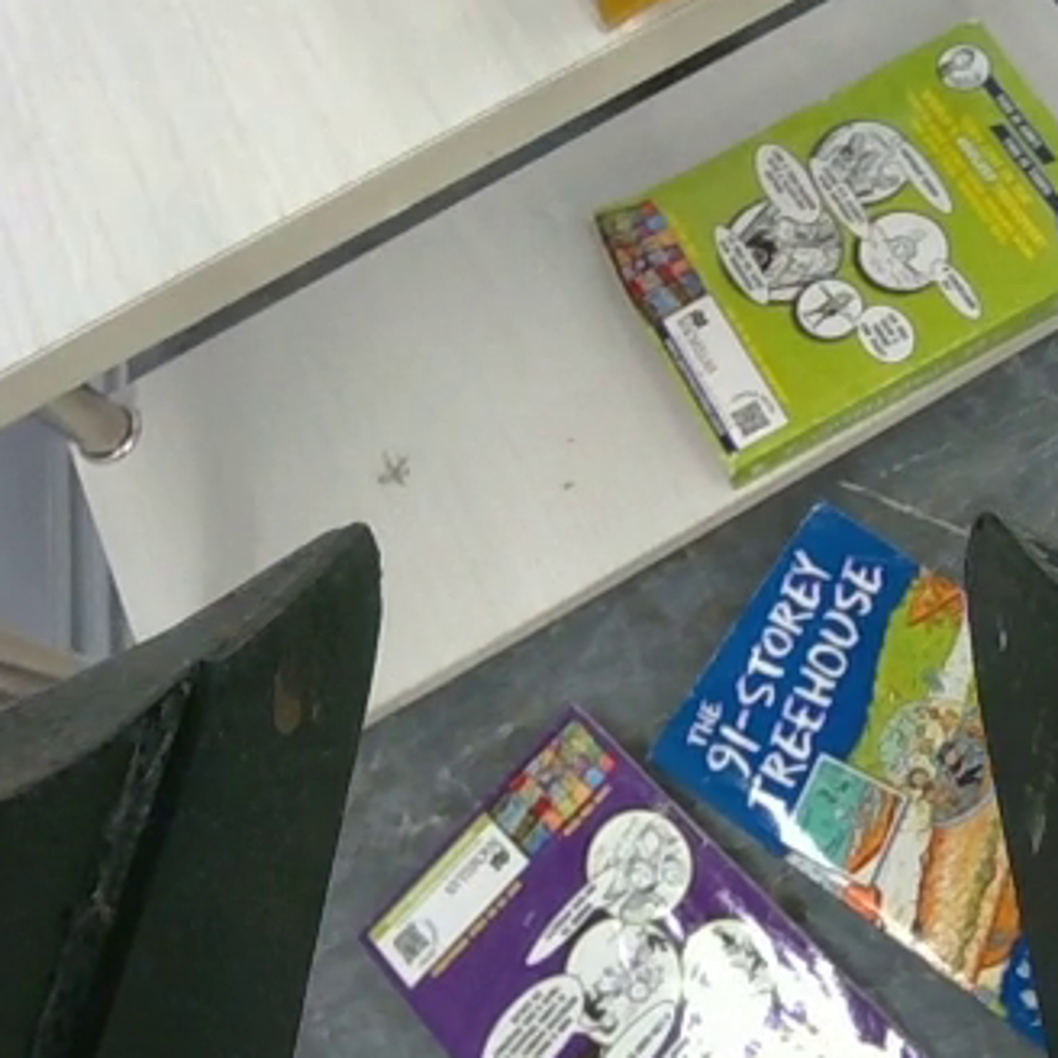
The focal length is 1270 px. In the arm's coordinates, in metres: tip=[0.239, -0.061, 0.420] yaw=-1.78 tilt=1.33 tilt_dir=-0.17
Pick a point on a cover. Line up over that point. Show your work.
Cover: at (627, 1001)
Spot straight below the gripper: (836, 863)
Offset right in the image ≈ -0.085 m
Offset up in the image ≈ -0.050 m
Image right, in the arm's axes = (cos(yaw), sin(yaw)) = (cos(-1.78), sin(-1.78)) = (-0.208, -0.978)
Image up, in the arm's axes = (-sin(yaw), cos(yaw)) = (0.978, -0.208)
Move = offset right * image right + offset up * image up = -0.085 * (-0.208, -0.978) + (-0.050) * (0.978, -0.208) = (-0.031, 0.094) m
Target = tip + move = (0.239, -0.061) + (-0.031, 0.094) = (0.208, 0.033) m
Distance to move = sqrt((-0.031)^2 + 0.094^2) = 0.099 m
Lined up already (within 0.02 m)? 0.099 >= 0.02, so no
